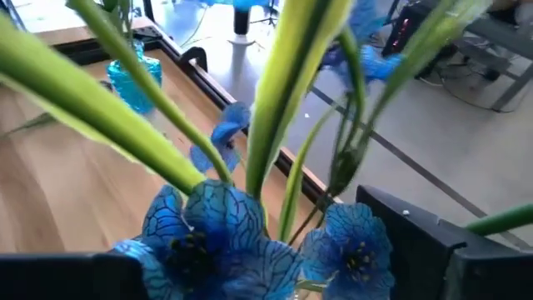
Prompt: Quick one: lateral offset from the jaws to the dark-headed flower at (346, 249)? Tell me briefly.
Response: Should be 0.013 m to the right.

